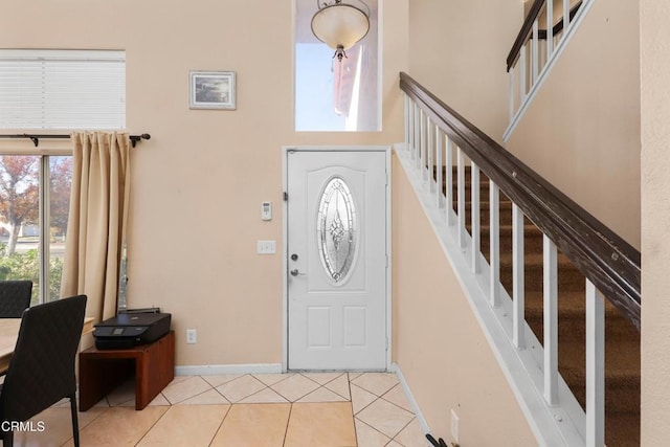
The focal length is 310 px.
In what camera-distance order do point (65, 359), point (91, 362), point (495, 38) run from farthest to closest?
point (495, 38)
point (91, 362)
point (65, 359)

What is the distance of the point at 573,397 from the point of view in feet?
3.32

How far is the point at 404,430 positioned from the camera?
6.67 ft

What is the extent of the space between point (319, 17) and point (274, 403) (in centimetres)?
279

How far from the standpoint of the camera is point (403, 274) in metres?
2.55

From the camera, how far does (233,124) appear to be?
2.78 metres

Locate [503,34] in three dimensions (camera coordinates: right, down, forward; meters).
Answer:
(1.92, -2.17, 3.56)

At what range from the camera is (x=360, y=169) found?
2789 millimetres

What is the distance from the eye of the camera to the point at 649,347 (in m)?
0.52

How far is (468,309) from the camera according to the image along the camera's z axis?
139 cm

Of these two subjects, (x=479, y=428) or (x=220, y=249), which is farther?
(x=220, y=249)

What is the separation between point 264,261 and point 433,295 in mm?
1556

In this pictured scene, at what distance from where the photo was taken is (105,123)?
2809 millimetres

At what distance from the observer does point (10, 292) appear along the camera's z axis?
7.19ft

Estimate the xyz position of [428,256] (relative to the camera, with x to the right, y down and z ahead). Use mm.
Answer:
(570, 204, 1896)

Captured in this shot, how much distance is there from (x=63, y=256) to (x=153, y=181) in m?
1.06

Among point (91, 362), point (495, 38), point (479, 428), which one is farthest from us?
point (495, 38)

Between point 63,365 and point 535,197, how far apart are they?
2.46 metres

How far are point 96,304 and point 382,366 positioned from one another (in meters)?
2.47

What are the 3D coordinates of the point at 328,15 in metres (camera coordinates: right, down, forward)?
(-0.05, -1.40, 2.09)

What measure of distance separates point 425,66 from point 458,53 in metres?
0.39

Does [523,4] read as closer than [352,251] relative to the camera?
No

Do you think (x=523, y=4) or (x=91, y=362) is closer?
(x=91, y=362)
